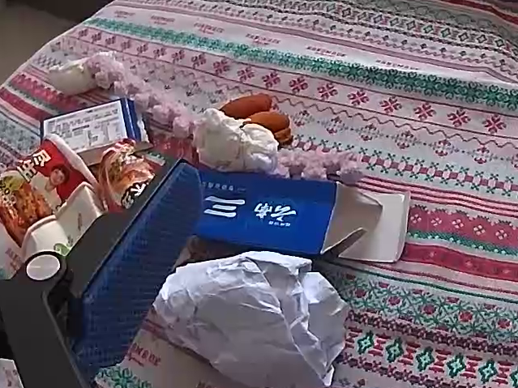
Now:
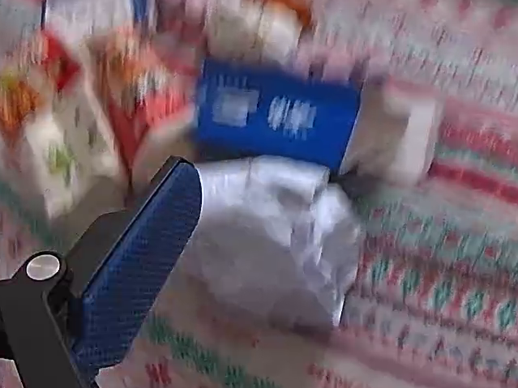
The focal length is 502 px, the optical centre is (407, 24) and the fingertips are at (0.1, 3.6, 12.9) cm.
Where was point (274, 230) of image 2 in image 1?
[264, 301]
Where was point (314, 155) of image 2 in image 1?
[297, 248]
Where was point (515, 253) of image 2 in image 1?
[490, 316]
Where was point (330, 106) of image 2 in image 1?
[309, 202]
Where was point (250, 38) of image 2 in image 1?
[235, 149]
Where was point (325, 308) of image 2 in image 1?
[316, 372]
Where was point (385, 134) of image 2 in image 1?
[360, 224]
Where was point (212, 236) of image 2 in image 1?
[208, 313]
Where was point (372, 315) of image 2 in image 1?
[361, 381]
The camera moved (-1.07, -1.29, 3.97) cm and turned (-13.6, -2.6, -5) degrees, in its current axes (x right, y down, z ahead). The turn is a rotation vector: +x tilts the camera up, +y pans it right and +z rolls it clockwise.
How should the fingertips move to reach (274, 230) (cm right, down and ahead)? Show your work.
In image 1: (264, 301)
Lens distortion: too large to triangulate
Estimated depth ≈ 20.9 cm
Right of the camera ≈ -6.1 cm
Down from the camera ≈ 9.4 cm
Offset = (right, down, depth) − fingertips = (-6.1, 9.4, 20.9) − (0.1, 3.6, 12.9) = (-6.2, 5.8, 8.0) cm
Between the fingers? no
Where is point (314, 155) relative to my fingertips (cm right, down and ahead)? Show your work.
In image 1: (297, 248)
Lens distortion: too large to triangulate
Estimated depth ≈ 25.6 cm
Right of the camera ≈ -4.9 cm
Down from the camera ≈ 7.0 cm
Offset = (right, down, depth) − fingertips = (-4.9, 7.0, 25.6) − (0.1, 3.6, 12.9) = (-5.0, 3.4, 12.7) cm
Between the fingers? no
